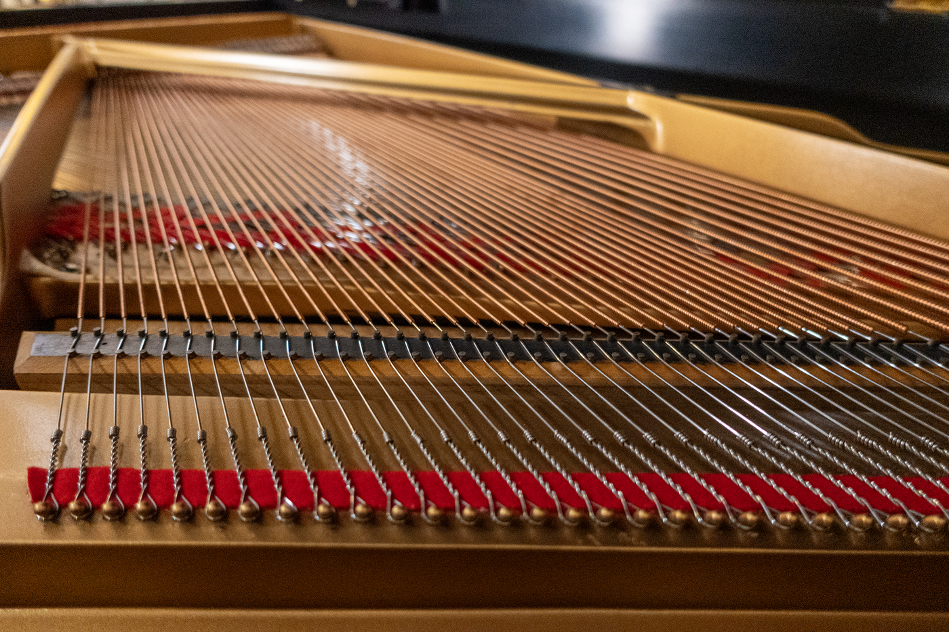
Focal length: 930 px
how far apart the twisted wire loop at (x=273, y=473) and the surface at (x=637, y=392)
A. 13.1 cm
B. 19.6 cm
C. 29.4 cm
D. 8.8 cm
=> B
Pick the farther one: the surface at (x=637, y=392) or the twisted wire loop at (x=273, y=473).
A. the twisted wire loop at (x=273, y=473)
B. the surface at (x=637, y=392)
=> B
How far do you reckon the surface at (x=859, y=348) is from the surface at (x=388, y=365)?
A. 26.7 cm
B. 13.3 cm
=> A
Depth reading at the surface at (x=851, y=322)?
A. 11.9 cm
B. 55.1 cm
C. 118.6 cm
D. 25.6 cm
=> B
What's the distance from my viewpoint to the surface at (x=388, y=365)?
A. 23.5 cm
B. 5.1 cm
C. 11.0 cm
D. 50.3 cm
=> D
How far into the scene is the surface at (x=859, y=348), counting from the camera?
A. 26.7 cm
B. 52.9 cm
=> B
